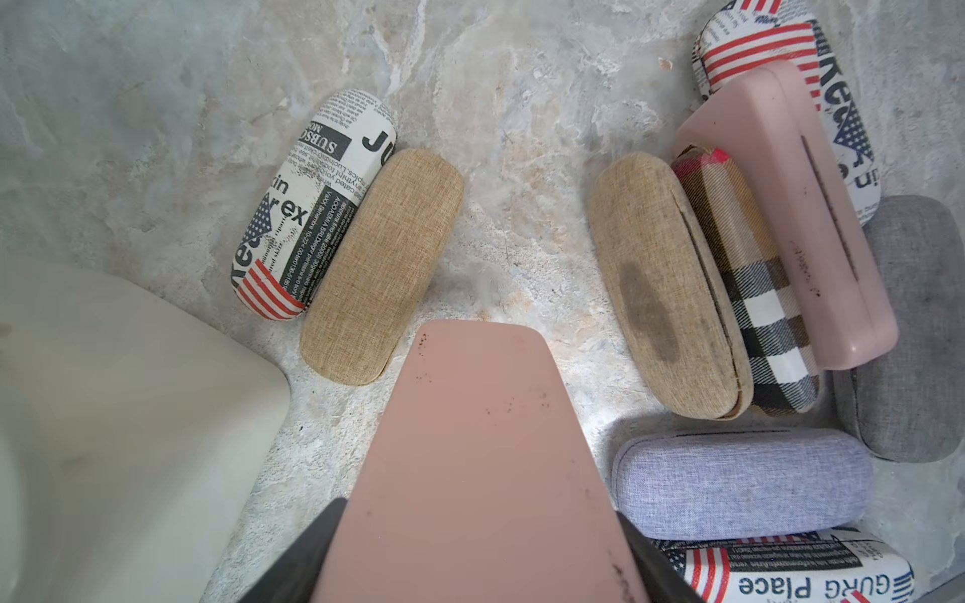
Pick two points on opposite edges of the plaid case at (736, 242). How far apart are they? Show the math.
Physical span ≈ 15.2 cm
Edges: (705, 150), (795, 412)
Span in pixels = sqrt((795 - 705)^2 + (412 - 150)^2) = 277 px
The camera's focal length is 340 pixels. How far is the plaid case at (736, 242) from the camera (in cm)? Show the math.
Depth = focal length * physical span / span in pixels = 340 * 15.2 / 277 = 18.7 cm
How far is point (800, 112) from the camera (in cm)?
18.4
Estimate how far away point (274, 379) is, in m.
0.239
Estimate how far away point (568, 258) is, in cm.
24.7
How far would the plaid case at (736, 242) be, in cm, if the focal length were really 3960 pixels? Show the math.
Depth = focal length * physical span / span in pixels = 3960 * 15.2 / 277 = 217.3 cm
